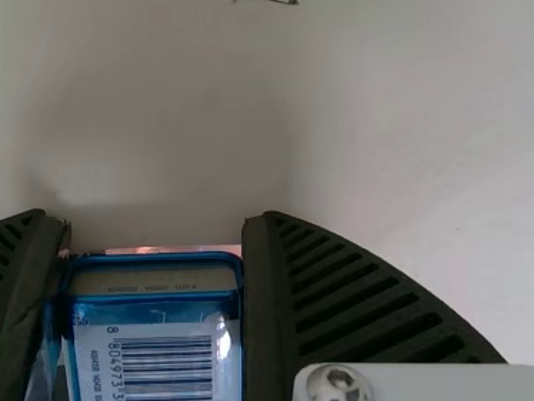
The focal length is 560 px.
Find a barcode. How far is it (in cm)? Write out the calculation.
Position in the image: (166, 370)
Edge pixels: (124, 386), (212, 386)
Size in pixels = 212 − 124 = 88 px
Actual size ≈ 1.8 cm
Distance = focal length × actual size ÷ size in pixels = 560 × 1.8 ÷ 88 = 11.5 cm
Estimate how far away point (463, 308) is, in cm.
13.7
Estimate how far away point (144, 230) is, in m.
0.126
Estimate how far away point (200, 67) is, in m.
0.114
